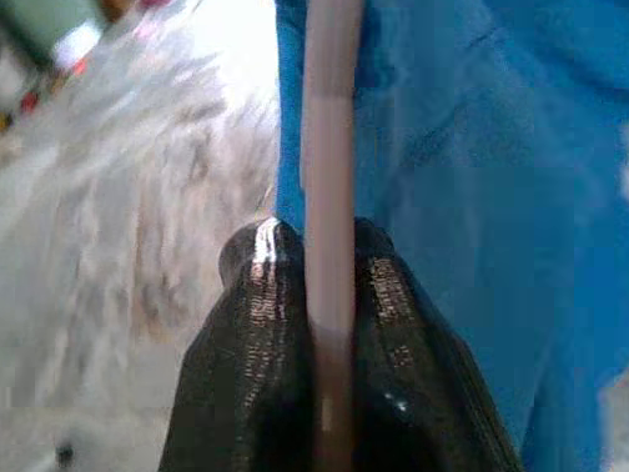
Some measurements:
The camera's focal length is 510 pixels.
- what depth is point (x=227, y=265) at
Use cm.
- Maybe 7.5 centimetres.
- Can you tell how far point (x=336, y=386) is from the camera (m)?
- Looks like 0.064 metres.
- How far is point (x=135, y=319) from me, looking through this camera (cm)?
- Point (x=135, y=319) sits about 114.4 centimetres away.
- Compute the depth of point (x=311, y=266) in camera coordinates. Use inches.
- The depth is 2.7 inches.
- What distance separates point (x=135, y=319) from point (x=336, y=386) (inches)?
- Around 46.0 inches.
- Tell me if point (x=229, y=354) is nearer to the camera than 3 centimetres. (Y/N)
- N.
